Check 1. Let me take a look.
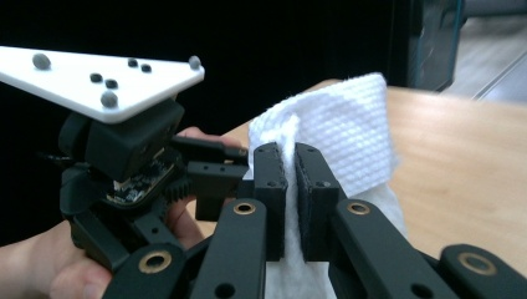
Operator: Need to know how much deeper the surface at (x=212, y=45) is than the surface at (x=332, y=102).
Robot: Estimated 99.9 cm.
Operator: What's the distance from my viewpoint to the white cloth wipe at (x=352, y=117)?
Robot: 10.7 cm from the camera.
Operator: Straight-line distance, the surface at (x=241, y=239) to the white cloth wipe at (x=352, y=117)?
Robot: Somewhere around 7.2 cm.
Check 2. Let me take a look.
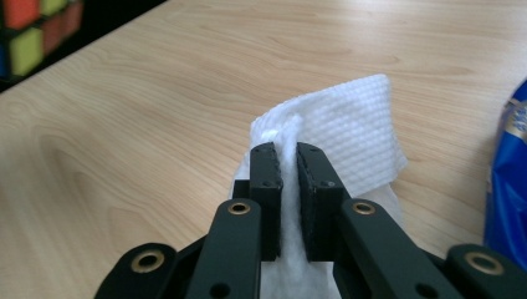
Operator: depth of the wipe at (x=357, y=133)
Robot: It's about 10.9 cm away.
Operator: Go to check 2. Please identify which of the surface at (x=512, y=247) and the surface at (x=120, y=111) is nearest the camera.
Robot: That would be the surface at (x=512, y=247).
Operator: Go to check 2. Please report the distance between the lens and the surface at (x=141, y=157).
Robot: Around 20.7 cm.
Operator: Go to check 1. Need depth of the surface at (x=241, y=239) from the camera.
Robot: About 5.7 cm from the camera.
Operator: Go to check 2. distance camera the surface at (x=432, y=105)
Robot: Somewhere near 17.8 cm.
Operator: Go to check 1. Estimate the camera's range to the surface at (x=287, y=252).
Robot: The depth is 8.0 cm.
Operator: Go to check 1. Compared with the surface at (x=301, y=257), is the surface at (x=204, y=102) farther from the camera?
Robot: Yes.
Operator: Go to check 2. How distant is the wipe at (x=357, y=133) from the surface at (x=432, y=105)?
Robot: My estimate is 10.5 cm.
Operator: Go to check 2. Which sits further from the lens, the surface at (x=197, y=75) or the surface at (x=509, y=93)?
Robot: The surface at (x=197, y=75) is farther.
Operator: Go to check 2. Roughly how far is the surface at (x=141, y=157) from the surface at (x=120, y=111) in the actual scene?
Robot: My estimate is 8.0 cm.
